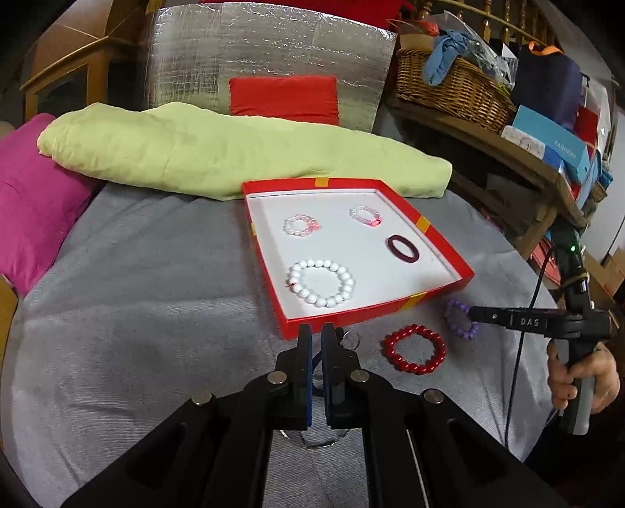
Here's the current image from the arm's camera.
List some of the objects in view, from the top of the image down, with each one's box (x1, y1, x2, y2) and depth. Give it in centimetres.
1. red pillow: [229, 76, 339, 125]; 73.1 cm
2. yellow green blanket: [38, 102, 452, 200]; 29.1 cm
3. red and white box: [242, 178, 474, 339]; 36.0 cm
4. pink beaded bracelet: [349, 205, 382, 227]; 36.6 cm
5. white beaded bracelet: [288, 259, 355, 308]; 25.6 cm
6. purple beaded bracelet: [444, 300, 478, 340]; 23.1 cm
7. red beaded bracelet: [383, 324, 447, 375]; 20.8 cm

